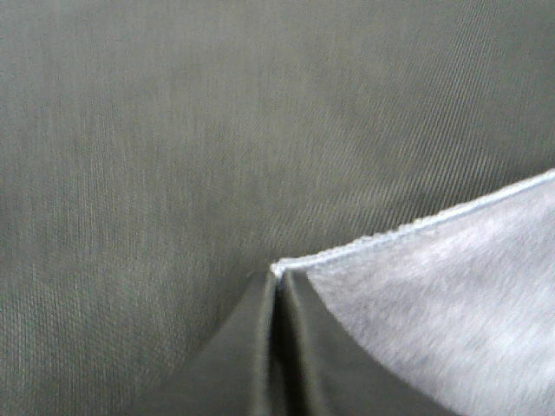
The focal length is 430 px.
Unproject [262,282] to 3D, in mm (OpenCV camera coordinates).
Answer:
(-3, 23, 107)

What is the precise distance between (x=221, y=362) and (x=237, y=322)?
15mm

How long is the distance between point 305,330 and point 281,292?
0.073ft

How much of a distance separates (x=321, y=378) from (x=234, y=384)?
1.4cm

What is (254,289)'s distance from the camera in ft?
0.337

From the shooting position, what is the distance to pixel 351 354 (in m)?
0.076

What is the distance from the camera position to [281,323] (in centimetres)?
10.7

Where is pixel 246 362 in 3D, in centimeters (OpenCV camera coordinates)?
(-0.5, 3.0, 7.3)

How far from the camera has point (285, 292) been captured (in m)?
0.103

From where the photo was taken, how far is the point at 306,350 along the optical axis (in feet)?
0.254

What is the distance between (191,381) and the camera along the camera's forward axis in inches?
2.65

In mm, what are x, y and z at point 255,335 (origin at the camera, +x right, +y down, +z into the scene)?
(-4, 28, 83)

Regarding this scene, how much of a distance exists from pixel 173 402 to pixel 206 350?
0.055ft

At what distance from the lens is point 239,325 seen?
0.284 feet

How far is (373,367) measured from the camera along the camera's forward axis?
0.237 feet

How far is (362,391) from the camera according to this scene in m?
0.065

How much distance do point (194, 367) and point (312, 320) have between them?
0.027m
